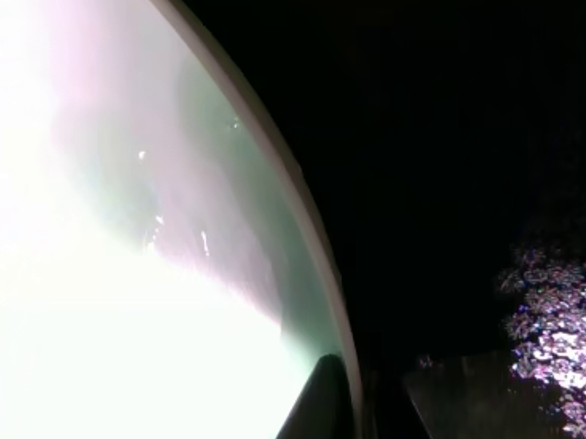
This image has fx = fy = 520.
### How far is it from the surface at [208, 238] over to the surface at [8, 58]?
5.2 cm

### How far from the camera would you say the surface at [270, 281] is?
10.4 cm

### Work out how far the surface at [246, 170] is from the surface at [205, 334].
4.0 cm

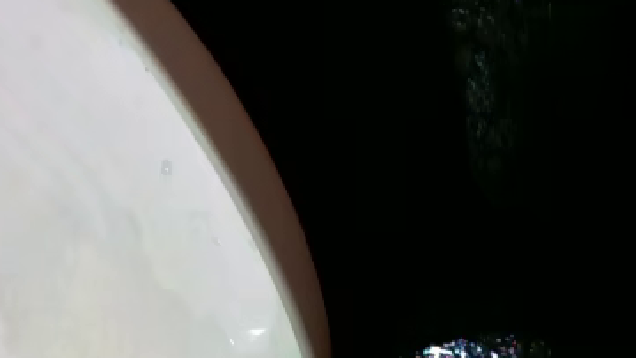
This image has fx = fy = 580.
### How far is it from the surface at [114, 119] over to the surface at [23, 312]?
6.7 cm

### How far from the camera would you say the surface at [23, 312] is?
13.3 cm

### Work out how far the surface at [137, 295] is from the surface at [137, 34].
5.8 cm

